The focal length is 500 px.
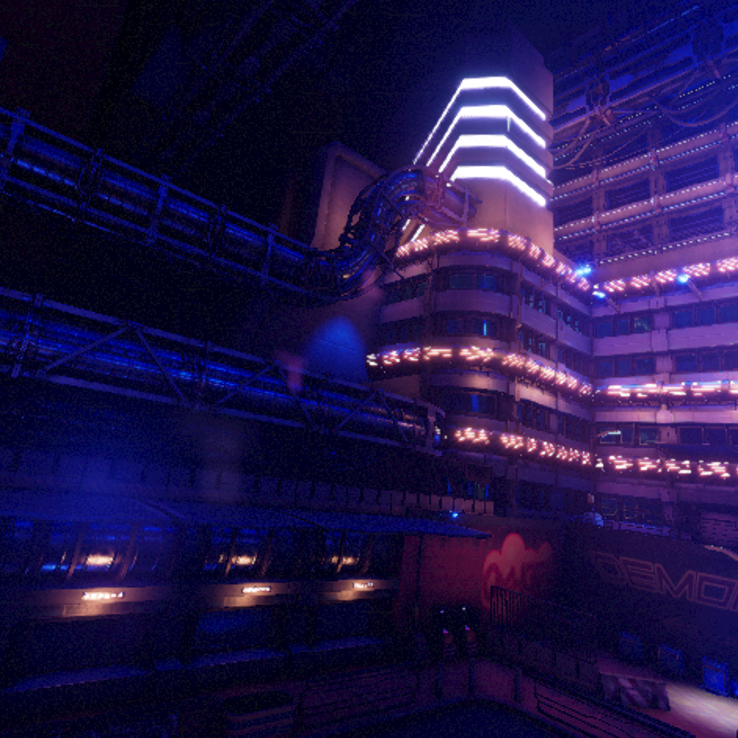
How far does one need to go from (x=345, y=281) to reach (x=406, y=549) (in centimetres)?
1288

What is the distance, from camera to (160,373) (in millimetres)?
14894

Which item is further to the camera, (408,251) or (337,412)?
(408,251)

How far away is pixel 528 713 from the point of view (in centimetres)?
1912

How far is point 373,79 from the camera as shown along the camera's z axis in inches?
2251

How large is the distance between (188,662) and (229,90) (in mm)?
23206

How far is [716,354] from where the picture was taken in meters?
32.8

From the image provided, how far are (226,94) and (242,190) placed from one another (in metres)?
32.6

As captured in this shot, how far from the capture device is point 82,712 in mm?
14295

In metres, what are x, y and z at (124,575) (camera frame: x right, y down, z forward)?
(-7.47, 6.22, 15.48)

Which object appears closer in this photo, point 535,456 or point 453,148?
point 535,456

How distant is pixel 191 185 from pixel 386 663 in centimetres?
4202

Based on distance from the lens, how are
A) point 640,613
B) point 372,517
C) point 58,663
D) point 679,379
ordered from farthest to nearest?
point 679,379 > point 640,613 > point 372,517 > point 58,663

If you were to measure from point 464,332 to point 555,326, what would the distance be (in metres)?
7.54

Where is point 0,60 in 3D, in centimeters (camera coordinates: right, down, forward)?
(-1880, -1577, 2302)

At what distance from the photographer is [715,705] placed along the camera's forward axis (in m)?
22.9

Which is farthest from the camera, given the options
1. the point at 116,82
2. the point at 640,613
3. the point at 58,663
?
the point at 116,82

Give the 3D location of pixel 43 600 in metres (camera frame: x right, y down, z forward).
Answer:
(-8.88, 6.23, 13.74)

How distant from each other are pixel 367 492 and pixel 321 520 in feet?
20.7

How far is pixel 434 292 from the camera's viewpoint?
31798mm

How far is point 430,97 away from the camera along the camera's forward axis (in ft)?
124

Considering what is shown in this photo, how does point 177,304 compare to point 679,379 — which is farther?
point 177,304

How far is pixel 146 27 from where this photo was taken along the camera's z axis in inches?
1610
